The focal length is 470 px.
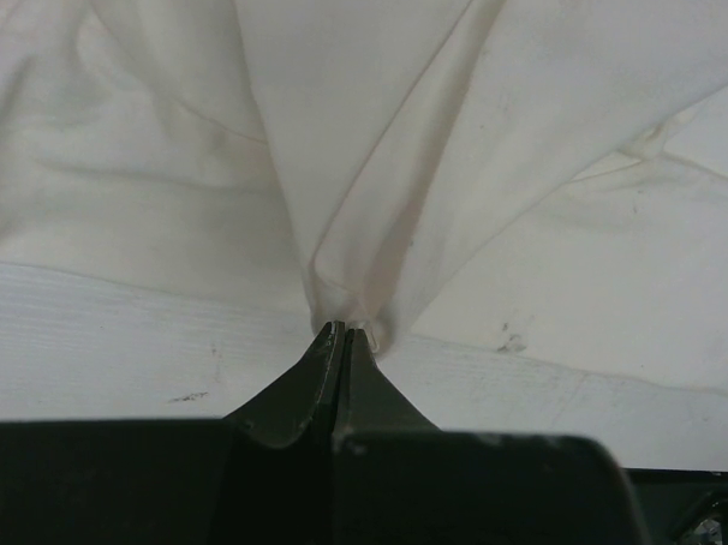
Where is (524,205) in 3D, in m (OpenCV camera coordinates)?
(0.065, -0.027, 0.192)

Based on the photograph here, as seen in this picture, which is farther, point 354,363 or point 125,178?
point 125,178

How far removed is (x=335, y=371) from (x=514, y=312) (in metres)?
0.16

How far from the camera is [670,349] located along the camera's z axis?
284 millimetres

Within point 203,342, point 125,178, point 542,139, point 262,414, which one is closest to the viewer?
point 262,414

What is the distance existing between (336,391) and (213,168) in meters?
0.11

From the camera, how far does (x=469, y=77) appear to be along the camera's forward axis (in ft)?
0.55

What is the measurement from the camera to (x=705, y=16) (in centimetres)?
16.8

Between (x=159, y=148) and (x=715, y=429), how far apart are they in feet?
1.38

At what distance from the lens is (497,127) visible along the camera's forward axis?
0.17 metres

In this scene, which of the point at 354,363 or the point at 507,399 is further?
the point at 507,399

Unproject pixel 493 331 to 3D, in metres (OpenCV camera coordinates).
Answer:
(0.065, 0.030, 0.239)

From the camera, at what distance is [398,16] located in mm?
154

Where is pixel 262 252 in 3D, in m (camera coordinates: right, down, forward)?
(-0.039, -0.008, 0.183)

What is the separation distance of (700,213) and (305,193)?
0.20 meters

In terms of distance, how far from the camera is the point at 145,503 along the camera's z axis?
29 mm

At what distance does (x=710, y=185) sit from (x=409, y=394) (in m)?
0.18

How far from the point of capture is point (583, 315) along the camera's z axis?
249 mm

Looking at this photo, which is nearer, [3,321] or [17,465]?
[17,465]

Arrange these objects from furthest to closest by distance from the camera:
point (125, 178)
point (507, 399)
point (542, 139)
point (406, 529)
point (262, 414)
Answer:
point (507, 399)
point (542, 139)
point (125, 178)
point (262, 414)
point (406, 529)

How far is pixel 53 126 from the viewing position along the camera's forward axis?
0.14 metres

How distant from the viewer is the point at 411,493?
0.098 ft

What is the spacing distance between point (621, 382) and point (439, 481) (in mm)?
307
